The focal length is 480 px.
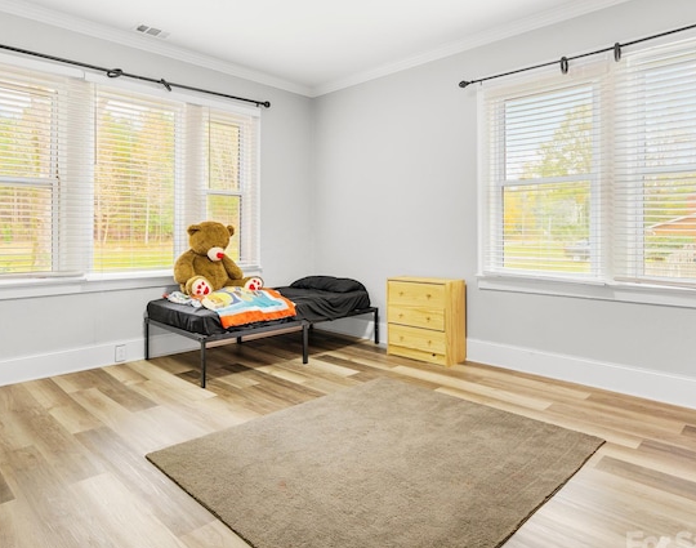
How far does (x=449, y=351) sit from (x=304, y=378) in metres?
1.19

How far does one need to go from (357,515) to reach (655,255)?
8.45 feet

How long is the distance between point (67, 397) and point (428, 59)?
12.8 ft

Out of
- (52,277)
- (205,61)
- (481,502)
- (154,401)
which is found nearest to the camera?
(481,502)

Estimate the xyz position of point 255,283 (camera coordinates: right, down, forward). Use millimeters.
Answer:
(-825, 83, 4298)

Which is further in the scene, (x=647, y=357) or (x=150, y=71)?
(x=150, y=71)

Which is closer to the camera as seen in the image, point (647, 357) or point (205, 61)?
point (647, 357)

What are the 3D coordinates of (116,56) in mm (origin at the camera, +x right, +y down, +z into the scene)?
(-1847, -1736, 3864)

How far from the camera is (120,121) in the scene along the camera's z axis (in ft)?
12.8

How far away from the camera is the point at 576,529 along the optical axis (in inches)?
68.3

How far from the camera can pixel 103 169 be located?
12.6ft

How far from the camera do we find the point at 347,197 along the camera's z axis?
5.10 metres

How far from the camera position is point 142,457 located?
230 cm

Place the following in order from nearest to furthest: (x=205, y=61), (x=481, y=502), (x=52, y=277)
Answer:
(x=481, y=502) < (x=52, y=277) < (x=205, y=61)

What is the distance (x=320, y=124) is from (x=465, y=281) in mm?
2508

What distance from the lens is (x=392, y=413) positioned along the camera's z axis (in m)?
2.90

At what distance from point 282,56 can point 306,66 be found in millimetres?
332

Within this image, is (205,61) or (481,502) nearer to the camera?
(481,502)

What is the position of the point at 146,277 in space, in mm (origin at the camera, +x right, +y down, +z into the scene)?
(-1716, 35, 4085)

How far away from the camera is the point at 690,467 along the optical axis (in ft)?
7.20

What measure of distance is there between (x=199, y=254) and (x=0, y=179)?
149 centimetres

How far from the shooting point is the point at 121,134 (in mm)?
3926

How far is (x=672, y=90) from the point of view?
3034mm
